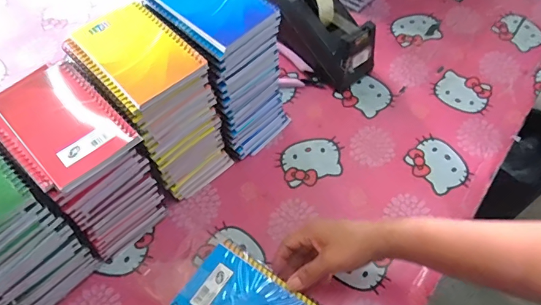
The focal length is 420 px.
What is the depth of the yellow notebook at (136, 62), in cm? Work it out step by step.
Opposite edges: (95, 19), (178, 90)
Actual size ≈ 11.1 cm
Size in pixels = sqrt((178 - 95)^2 + (90 - 19)^2) = 109 px
Depth = focal length * actual size / size in pixels = 420 * 11.1 / 109 = 42.8 cm
